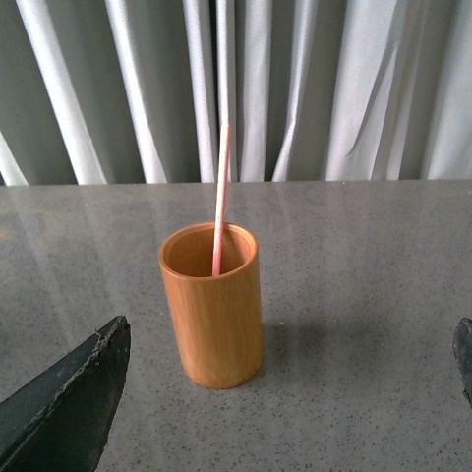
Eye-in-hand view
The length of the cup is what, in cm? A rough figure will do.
15 centimeters.
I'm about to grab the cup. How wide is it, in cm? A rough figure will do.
8 centimeters.
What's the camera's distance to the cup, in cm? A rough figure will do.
30 centimeters.
